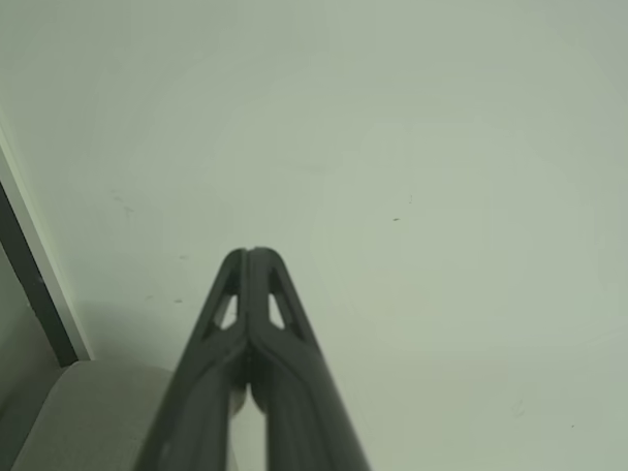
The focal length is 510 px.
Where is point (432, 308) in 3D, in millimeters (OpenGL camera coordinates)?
(167, -104, -732)

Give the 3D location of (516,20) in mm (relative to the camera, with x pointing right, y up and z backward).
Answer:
(215, 230, -560)

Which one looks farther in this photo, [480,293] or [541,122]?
[480,293]

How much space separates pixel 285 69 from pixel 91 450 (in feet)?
1.743

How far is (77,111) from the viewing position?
57.4 centimetres

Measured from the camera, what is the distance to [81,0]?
51.3 centimetres

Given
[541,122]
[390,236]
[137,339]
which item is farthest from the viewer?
[137,339]

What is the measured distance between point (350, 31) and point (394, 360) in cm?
47.7

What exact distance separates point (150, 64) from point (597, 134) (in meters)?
0.521

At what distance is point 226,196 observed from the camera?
25.87 inches

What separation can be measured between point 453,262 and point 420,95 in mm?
225

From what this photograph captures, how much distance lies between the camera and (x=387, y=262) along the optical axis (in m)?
0.699

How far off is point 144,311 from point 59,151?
0.918 ft

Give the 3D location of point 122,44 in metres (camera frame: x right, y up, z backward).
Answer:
(-0.216, 0.217, -0.543)

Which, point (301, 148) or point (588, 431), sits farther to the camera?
point (588, 431)

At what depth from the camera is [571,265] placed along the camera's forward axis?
695 mm

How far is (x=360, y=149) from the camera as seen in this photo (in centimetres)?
63.2

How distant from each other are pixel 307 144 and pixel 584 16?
322 mm

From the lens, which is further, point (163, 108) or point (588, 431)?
point (588, 431)

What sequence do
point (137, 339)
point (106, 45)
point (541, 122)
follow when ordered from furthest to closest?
1. point (137, 339)
2. point (541, 122)
3. point (106, 45)

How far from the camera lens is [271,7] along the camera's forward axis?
0.543 metres

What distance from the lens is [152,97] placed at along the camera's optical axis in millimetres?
578

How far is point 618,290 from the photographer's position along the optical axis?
709 mm
